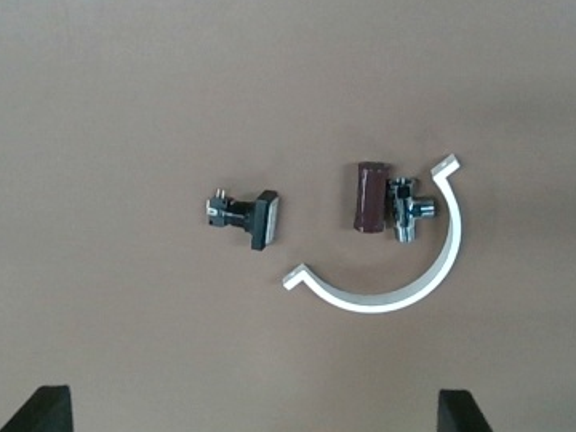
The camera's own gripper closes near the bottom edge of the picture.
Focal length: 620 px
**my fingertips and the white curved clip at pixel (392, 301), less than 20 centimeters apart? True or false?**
false

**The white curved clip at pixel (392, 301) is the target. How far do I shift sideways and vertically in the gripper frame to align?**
right 10.5 centimeters, down 8.3 centimeters

